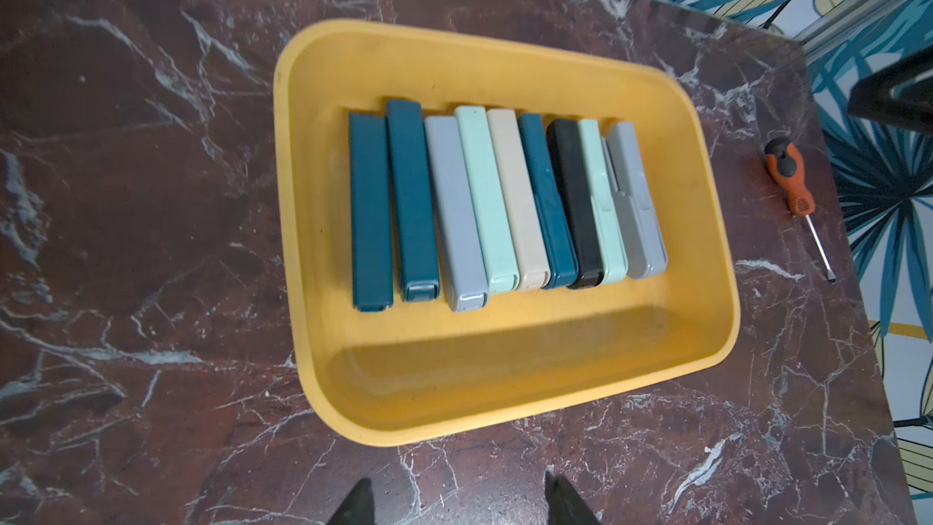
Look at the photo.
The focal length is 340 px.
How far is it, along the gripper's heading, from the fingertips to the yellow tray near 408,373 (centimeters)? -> 14.8
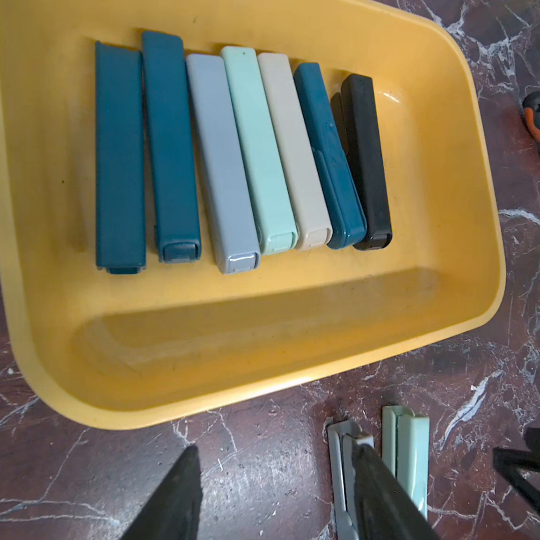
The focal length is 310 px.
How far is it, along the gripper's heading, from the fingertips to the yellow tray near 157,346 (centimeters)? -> 11.3
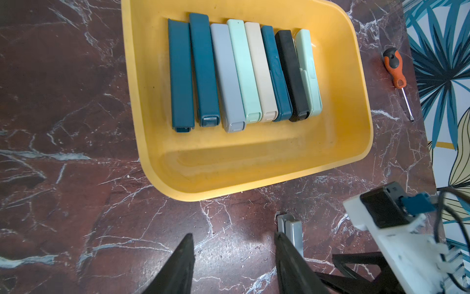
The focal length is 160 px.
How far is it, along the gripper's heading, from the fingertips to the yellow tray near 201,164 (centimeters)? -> 13.8
